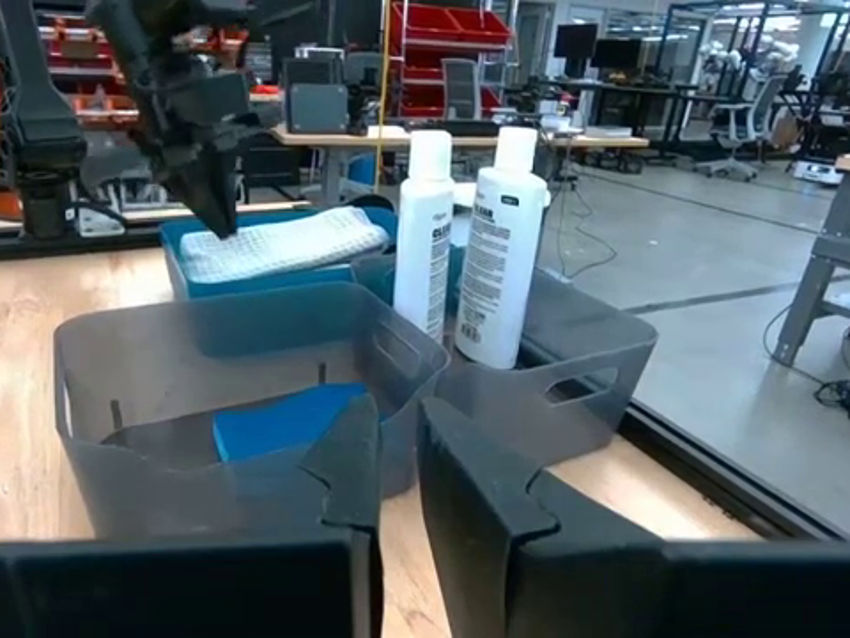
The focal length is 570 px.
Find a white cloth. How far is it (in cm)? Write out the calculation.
Location: (310, 241)
Endpoints: (185, 262), (380, 228)
Span in pixels = sqrt((380 - 185)^2 + (262 - 228)^2) = 198 px
Actual span: about 18.4 cm
Distance from the camera = focal length * actual span / span in pixels = 570 * 18.4 / 198 = 53.0 cm
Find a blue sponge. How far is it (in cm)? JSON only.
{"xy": [255, 431], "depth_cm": 34.5}
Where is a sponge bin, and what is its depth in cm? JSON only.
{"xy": [162, 364], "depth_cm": 36.8}
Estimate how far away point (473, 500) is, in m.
0.070
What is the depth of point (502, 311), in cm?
43.5
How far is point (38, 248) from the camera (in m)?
0.659
